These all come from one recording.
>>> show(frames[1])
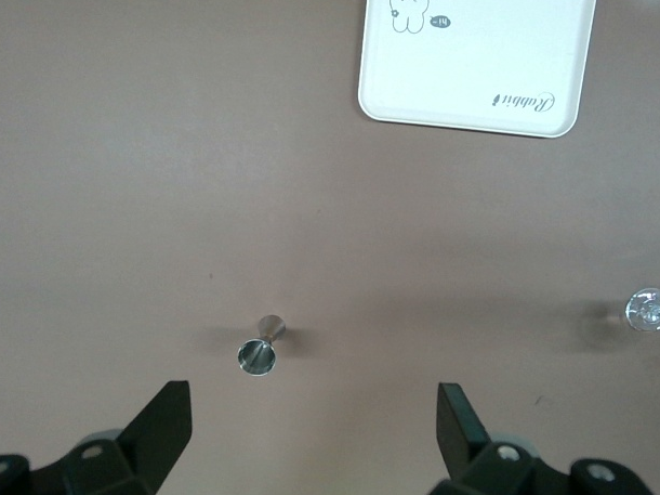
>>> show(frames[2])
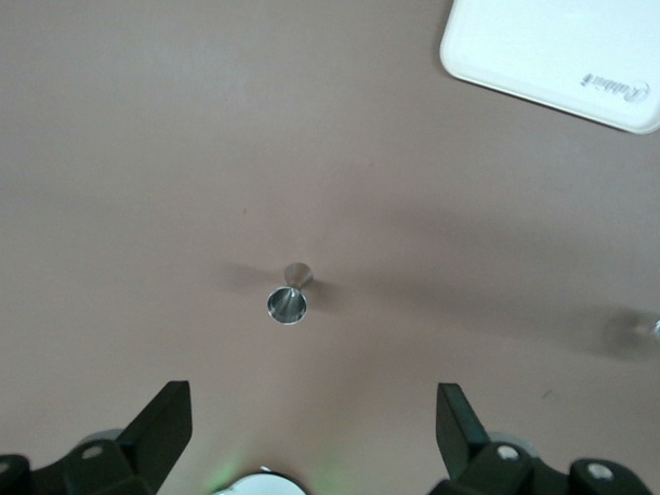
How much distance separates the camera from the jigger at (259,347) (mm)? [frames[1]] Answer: It's 531 mm away.
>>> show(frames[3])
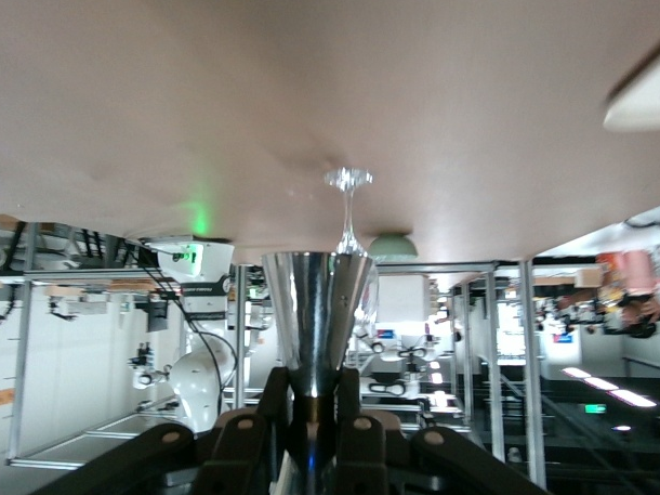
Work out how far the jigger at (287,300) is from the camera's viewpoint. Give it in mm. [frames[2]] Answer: About 510 mm from the camera.
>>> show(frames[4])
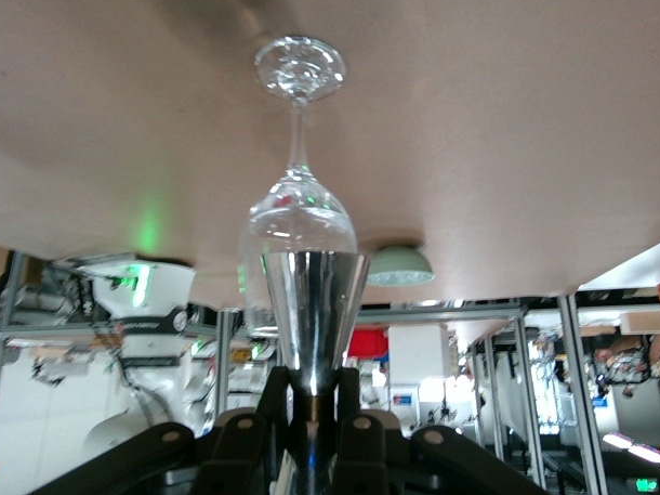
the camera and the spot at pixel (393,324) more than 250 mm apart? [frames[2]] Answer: yes
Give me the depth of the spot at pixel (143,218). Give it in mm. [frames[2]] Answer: About 596 mm from the camera.
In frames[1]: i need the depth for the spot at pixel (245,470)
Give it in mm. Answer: I'd estimate 664 mm.
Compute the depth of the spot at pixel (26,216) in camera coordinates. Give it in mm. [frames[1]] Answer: About 614 mm.
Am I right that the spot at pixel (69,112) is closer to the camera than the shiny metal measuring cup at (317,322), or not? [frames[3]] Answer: no
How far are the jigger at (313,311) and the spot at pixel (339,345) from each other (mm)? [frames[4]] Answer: Around 15 mm.
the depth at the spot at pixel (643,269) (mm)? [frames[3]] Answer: I'd estimate 1395 mm.
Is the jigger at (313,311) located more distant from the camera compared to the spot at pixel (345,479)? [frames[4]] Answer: yes
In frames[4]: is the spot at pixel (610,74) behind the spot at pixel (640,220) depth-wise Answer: no
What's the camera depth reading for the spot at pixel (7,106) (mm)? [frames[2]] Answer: That's 563 mm.
